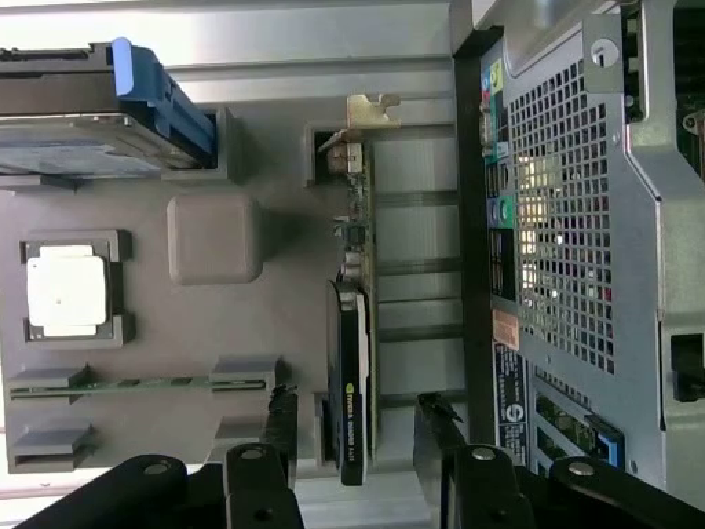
what depth is the gpu at (353, 350) at
(in inches) Roughly is fine. Don't use digits. -> nine inches
Tell me which of the point at (366, 310) and the point at (390, 57) is more distant from the lens. -> the point at (390, 57)
Compared with the point at (613, 295), is the point at (572, 372) closer to the camera? Return a boolean. -> false
